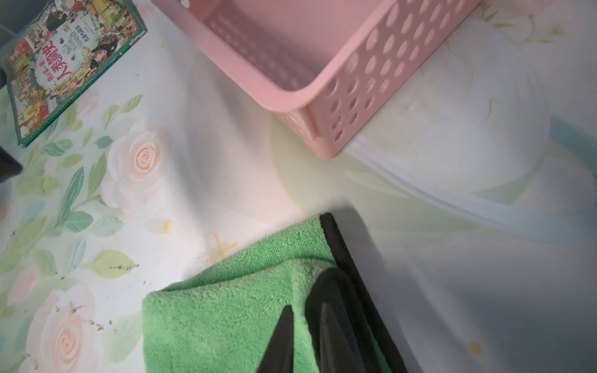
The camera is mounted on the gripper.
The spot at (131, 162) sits 0.228m from the camera.
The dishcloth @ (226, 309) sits 0.135m from the camera.
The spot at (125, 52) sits 0.279m from the camera.
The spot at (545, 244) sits 0.122m from the camera.
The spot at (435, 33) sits 0.141m from the camera.
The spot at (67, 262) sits 0.219m from the camera.
